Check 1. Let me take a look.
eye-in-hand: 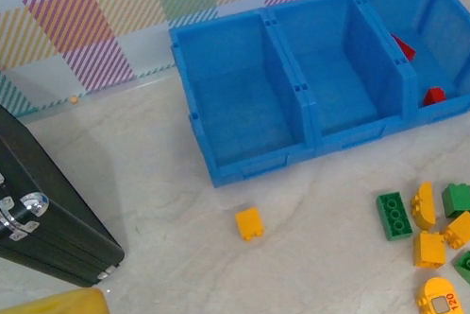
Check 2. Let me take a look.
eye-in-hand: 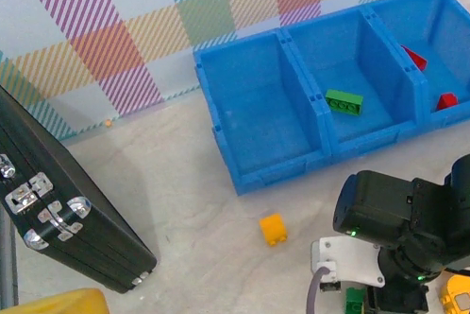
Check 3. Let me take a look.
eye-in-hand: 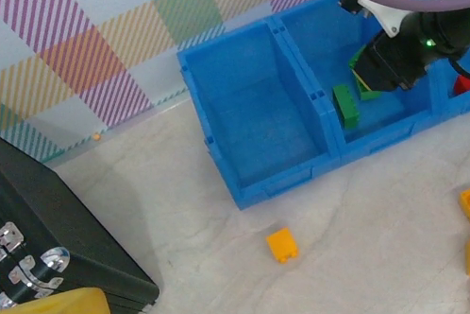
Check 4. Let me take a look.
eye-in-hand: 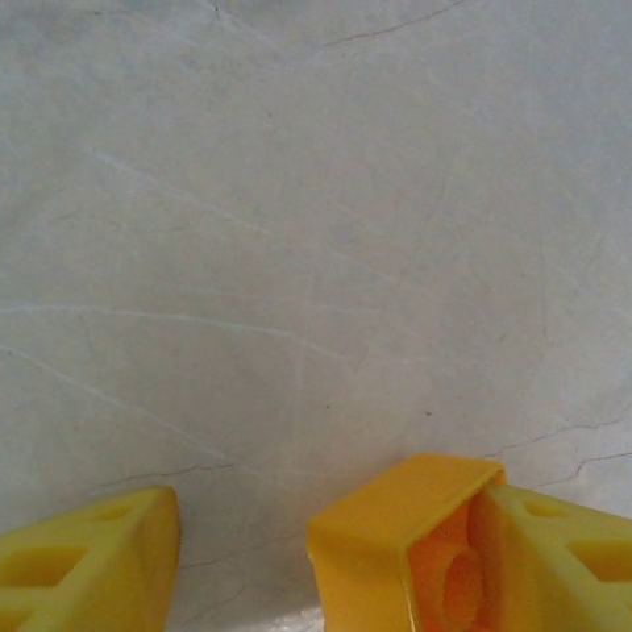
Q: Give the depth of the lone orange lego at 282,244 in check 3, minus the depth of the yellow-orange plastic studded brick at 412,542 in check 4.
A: 402 mm
